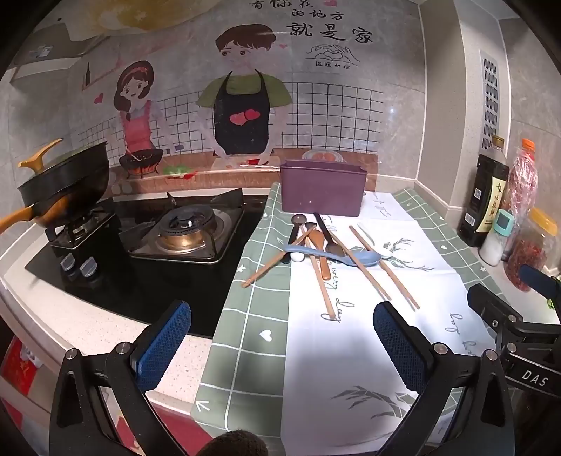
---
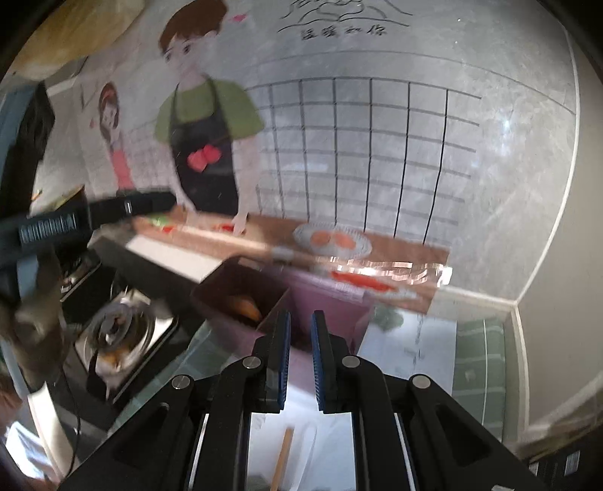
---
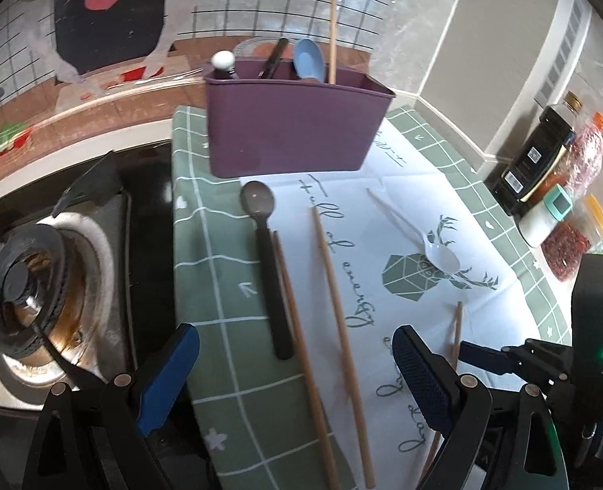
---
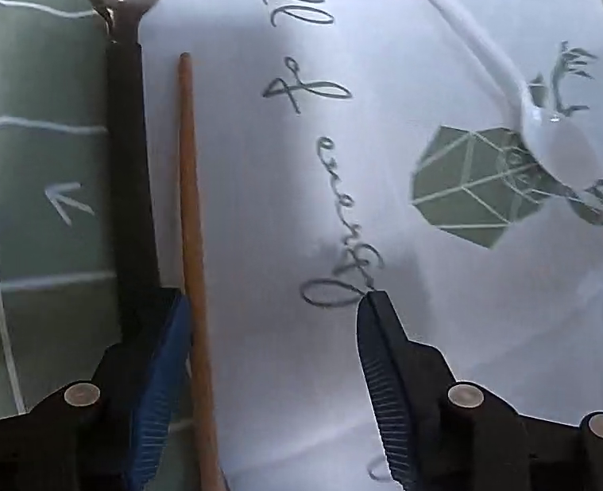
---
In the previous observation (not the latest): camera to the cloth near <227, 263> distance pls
roughly 18.1 centimetres
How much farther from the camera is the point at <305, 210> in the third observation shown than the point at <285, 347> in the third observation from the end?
15.3 centimetres
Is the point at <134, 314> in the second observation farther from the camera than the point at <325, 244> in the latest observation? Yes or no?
yes
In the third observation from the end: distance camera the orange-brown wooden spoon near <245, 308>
roughly 28.0 centimetres
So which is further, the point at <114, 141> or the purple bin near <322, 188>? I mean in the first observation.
the point at <114, 141>
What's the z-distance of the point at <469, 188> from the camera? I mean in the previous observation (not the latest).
roughly 34.0 centimetres
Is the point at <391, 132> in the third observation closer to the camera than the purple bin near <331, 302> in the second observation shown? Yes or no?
no
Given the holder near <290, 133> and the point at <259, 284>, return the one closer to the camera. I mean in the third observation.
the point at <259, 284>
